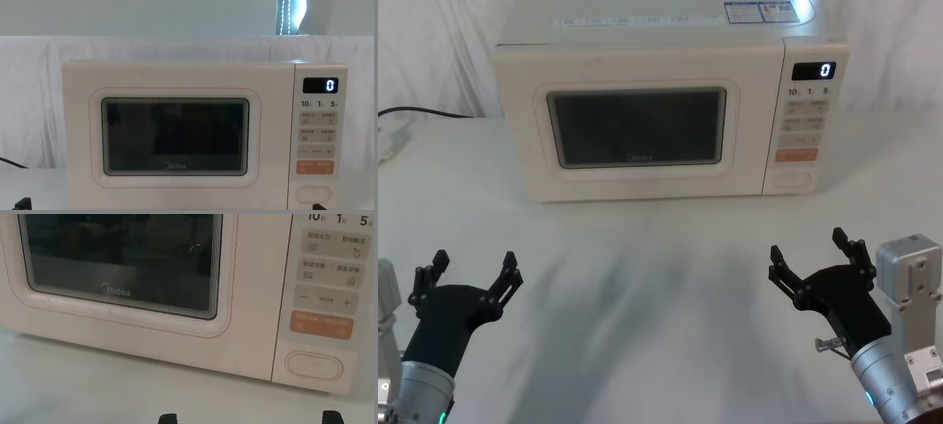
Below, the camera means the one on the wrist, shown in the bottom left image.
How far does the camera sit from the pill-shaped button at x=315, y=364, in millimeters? 362 millimeters
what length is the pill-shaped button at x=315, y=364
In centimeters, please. 5.7 centimeters
